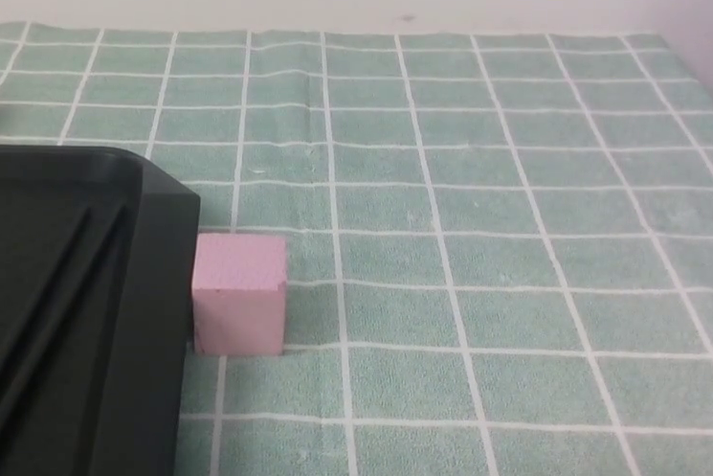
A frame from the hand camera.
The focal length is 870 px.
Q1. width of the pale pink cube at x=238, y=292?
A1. 3.6 cm

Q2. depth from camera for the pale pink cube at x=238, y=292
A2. 33.6 cm

